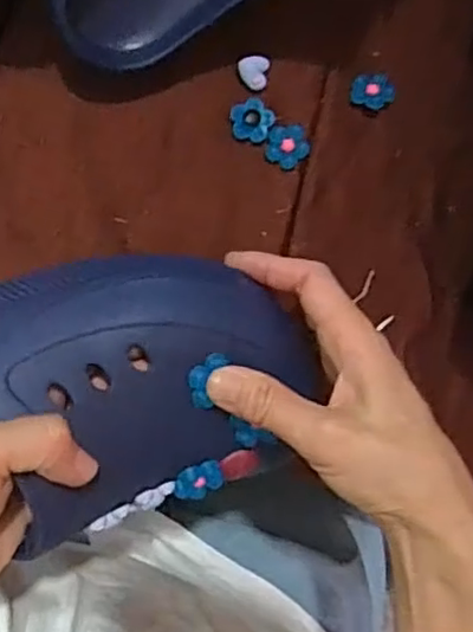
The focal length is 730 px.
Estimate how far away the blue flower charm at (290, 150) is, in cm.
42.5
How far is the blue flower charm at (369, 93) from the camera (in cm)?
43.5
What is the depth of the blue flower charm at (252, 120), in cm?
42.7
